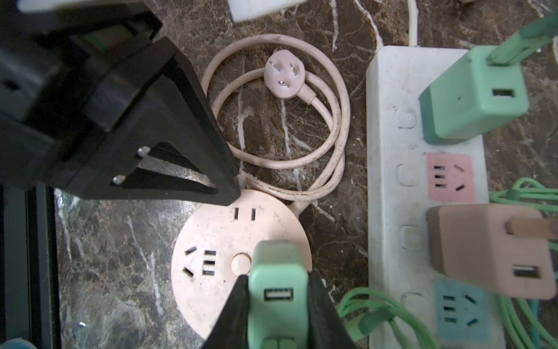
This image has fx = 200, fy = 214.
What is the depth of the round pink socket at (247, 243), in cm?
13.7
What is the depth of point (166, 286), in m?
0.164
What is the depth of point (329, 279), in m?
0.162
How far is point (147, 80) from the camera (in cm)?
7.5
